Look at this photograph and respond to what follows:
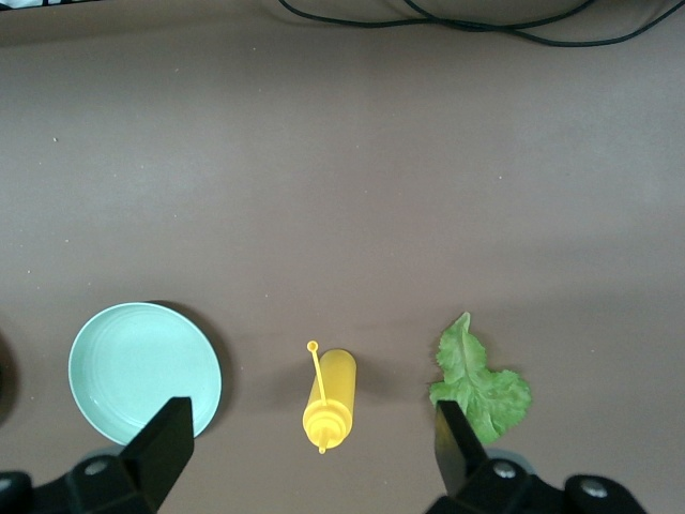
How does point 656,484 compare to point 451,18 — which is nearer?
point 451,18

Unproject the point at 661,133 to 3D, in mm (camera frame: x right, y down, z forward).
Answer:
(362, -143, 469)

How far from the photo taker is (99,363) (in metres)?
0.538

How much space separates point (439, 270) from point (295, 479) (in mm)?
341

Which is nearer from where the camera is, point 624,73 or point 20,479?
point 20,479

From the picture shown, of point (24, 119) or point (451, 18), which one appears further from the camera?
point (24, 119)

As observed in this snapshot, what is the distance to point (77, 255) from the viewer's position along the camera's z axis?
1.736 feet

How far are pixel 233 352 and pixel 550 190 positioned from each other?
0.438 metres

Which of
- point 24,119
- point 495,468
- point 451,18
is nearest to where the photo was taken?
point 495,468

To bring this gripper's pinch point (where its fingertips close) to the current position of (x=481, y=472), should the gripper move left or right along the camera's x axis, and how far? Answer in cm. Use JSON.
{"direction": "right", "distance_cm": 4.5}

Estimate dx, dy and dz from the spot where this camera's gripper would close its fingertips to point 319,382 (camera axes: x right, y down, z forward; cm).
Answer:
(-1.4, 6.1, 23.8)

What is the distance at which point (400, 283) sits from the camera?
0.510 m

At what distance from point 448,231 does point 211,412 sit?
0.374 meters

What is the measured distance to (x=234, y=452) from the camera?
0.556 m

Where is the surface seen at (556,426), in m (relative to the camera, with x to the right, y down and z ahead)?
(0.270, 0.215, 0.526)

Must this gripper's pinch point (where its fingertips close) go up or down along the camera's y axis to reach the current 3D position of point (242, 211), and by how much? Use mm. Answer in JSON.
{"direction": "up", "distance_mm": 118}

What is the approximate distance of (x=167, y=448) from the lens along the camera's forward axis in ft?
0.419

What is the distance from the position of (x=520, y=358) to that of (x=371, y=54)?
408mm

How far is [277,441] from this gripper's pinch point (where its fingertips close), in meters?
0.436

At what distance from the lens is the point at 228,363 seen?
0.538 metres

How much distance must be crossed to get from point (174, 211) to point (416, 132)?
1.016 feet

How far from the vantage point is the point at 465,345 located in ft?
1.661

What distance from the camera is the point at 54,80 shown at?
0.499 meters

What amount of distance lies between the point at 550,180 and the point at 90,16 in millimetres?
576

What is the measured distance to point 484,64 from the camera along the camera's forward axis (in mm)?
468

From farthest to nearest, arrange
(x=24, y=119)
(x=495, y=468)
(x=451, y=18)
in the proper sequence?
(x=24, y=119)
(x=451, y=18)
(x=495, y=468)

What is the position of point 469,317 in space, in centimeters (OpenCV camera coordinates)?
(15.3, 7.2, 50.9)
